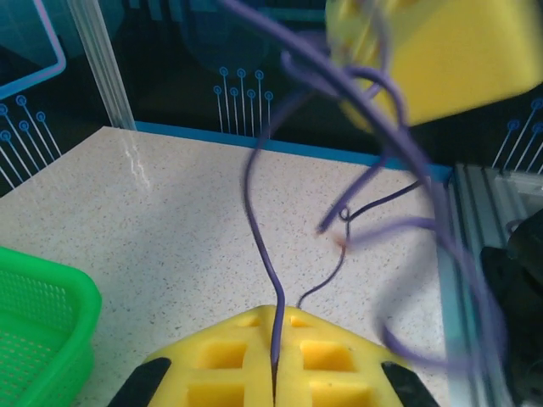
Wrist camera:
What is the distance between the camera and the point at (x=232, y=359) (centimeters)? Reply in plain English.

The estimated depth of the point at (x=232, y=359) from the camera is 7.2 centimeters.

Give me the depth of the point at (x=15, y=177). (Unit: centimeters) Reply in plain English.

The estimated depth of the point at (x=15, y=177) from the camera is 57.9 centimeters.

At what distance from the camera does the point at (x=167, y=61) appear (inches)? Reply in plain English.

From where the picture was taken, the point at (x=167, y=61) is about 26.2 inches away.

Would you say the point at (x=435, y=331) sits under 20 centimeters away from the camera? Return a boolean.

False

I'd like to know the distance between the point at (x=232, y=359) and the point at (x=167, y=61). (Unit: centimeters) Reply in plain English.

Taking depth into account, the point at (x=232, y=359) and the point at (x=167, y=61) are 70.4 centimeters apart.

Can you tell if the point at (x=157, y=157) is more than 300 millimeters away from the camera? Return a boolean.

True

